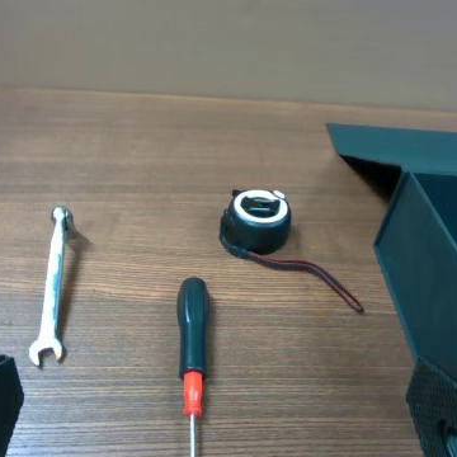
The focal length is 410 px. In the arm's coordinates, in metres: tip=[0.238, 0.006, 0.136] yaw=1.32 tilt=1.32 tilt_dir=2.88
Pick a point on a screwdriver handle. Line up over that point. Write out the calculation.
Screwdriver handle: pixel (193, 296)
Where the gripper would land: below the picture
Error right in the picture ≈ -0.008 m
Error up in the picture ≈ 0.136 m
Picture right, in the arm's axes = (cos(yaw), sin(yaw)) = (cos(1.32), sin(1.32)) = (0.248, 0.969)
Picture up, in the arm's axes = (-sin(yaw), cos(yaw)) = (-0.969, 0.248)
Move = error right · picture right + error up · picture up = -0.008 · (0.248, 0.969) + 0.136 · (-0.969, 0.248) = (-0.134, 0.026) m
Goal = tip + move = (0.238, 0.006) + (-0.134, 0.026) = (0.104, 0.032) m
Distance to move = √((-0.134)² + 0.026²) = 0.136 m
Already lined up (within 0.02 m)? 0.136 ≥ 0.02, so no
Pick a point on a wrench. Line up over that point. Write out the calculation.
Wrench: pixel (46, 342)
Where the gripper would land: below the picture
Error right in the picture ≈ -0.101 m
Error up in the picture ≈ 0.103 m
Picture right, in the arm's axes = (cos(yaw), sin(yaw)) = (cos(1.32), sin(1.32)) = (0.248, 0.969)
Picture up, in the arm's axes = (-sin(yaw), cos(yaw)) = (-0.969, 0.248)
Move = error right · picture right + error up · picture up = -0.101 · (0.248, 0.969) + 0.103 · (-0.969, 0.248) = (-0.125, -0.072) m
Goal = tip + move = (0.238, 0.006) + (-0.125, -0.072) = (0.113, -0.066) m
Distance to move = √((-0.125)² + (-0.072)²) = 0.144 m
Already lined up (within 0.02 m)? 0.144 ≥ 0.02, so no
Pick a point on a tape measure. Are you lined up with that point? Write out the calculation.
Tape measure: pixel (255, 221)
Where the gripper would land: below the picture
Error right in the picture ≈ 0.037 m
Error up in the picture ≈ 0.202 m
Picture right, in the arm's axes = (cos(yaw), sin(yaw)) = (cos(1.32), sin(1.32)) = (0.248, 0.969)
Picture up, in the arm's axes = (-sin(yaw), cos(yaw)) = (-0.969, 0.248)
Move = error right · picture right + error up · picture up = 0.037 · (0.248, 0.969) + 0.202 · (-0.969, 0.248) = (-0.187, 0.086) m
Goal = tip + move = (0.238, 0.006) + (-0.187, 0.086) = (0.051, 0.092) m
Distance to move = √((-0.187)² + 0.086²) = 0.206 m
Lined up (within 0.02 m)? 0.206 ≥ 0.02, so no
